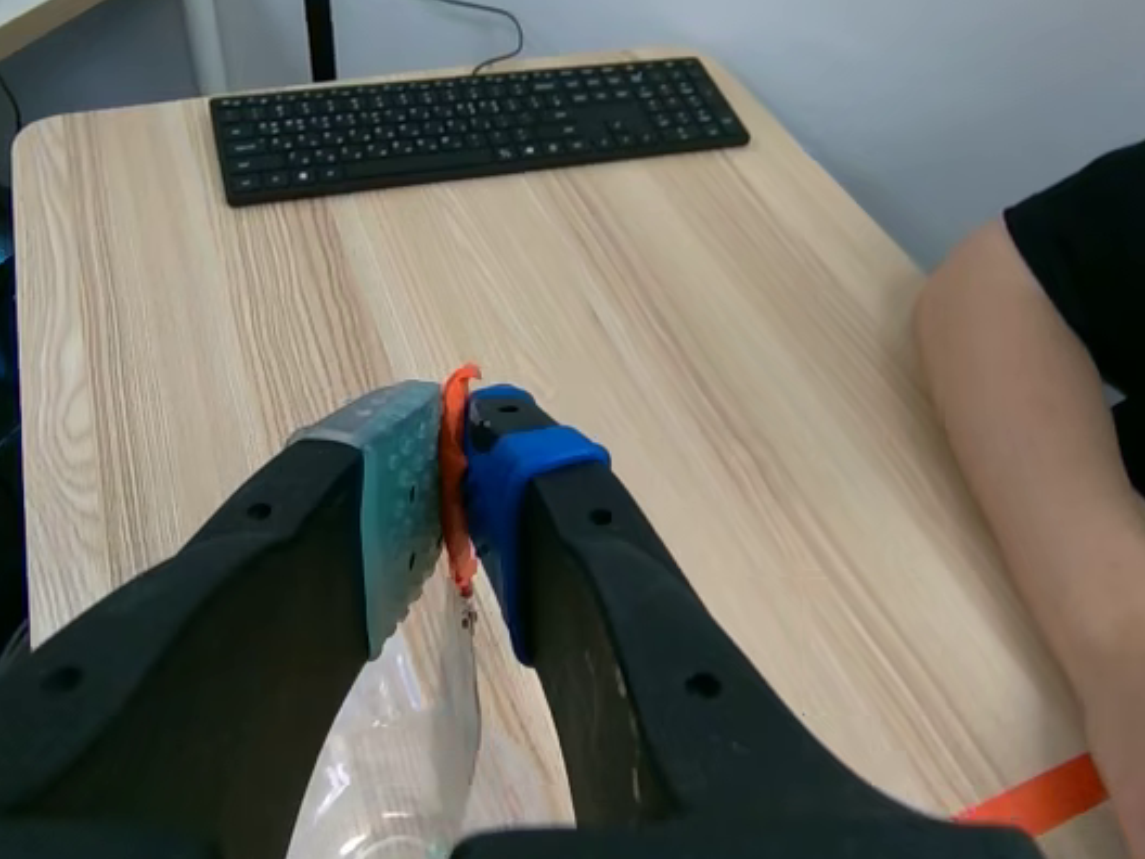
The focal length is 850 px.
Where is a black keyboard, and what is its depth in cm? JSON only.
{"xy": [343, 137], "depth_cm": 62.9}
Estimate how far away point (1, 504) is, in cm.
103.8
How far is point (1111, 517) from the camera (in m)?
0.426
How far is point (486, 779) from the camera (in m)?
0.364
